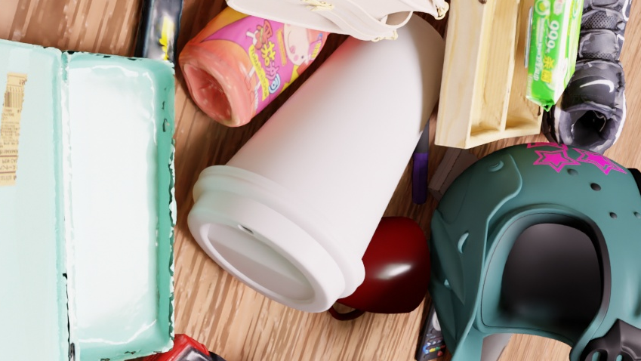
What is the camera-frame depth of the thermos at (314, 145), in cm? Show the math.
Opposite edges: (417, 15), (297, 310)
Real size parallel to the image plane ~ 23.6 cm
Size in the image = sqrt((417 - 297)**2 + (310 - 15)**2) = 318 px
Focal length ~ 690 px
Depth = focal length * real size / size in the image = 690 * 23.6 / 318 = 51.2 cm
